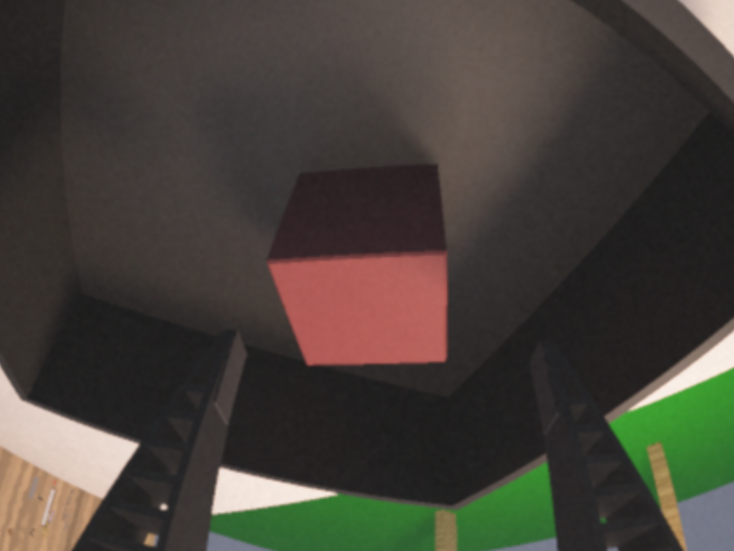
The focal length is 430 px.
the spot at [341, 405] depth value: 24 cm
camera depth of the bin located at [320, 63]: 14 cm
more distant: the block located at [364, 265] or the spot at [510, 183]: the spot at [510, 183]
